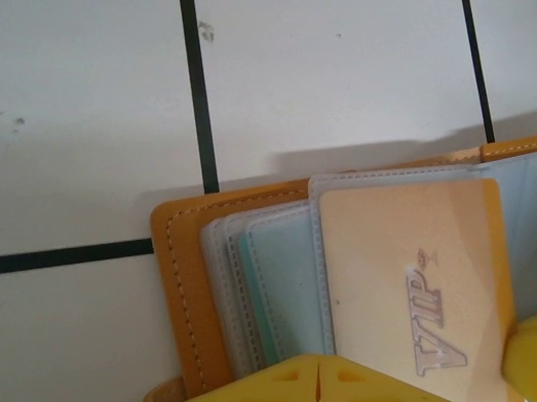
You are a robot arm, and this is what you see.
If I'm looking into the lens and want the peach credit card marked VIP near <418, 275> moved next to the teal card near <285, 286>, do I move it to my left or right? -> right
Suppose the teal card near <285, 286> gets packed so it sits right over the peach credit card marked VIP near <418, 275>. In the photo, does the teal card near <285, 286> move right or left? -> right
